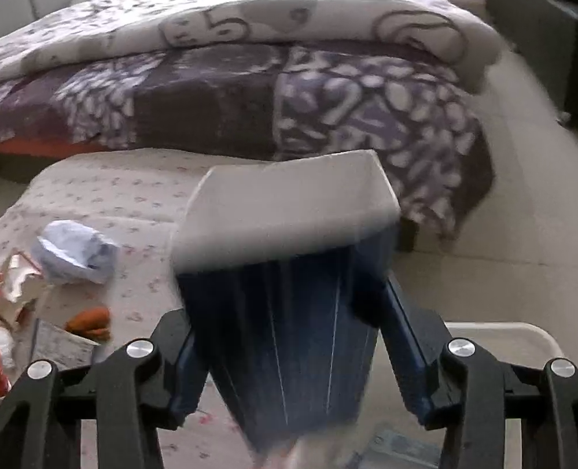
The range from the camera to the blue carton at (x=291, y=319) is 10.1 centimetres.
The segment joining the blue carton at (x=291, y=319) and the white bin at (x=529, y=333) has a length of 27.3 centimetres.
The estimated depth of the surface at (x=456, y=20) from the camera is 42.9 centimetres.
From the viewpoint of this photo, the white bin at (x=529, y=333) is 25.8 centimetres away.
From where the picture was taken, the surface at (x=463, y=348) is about 7.7 centimetres away.
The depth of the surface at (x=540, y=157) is 78.7 centimetres.
